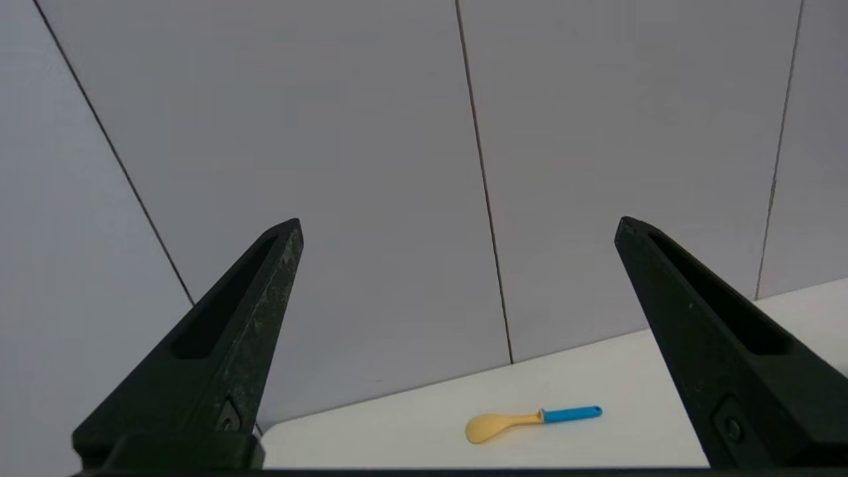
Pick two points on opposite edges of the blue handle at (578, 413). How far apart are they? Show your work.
Real size ≈ 7.5 cm
Opposite edges: (543, 416), (602, 412)
Size in pixels = √((602 − 543)² + (416 − 412)²) = 59 px
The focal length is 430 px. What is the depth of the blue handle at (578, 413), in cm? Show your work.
Depth = focal length × real size ÷ size in pixels = 430 × 7.5 ÷ 59 = 54.7 cm
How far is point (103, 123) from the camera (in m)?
0.447
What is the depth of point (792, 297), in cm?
65.9
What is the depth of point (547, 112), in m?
0.505
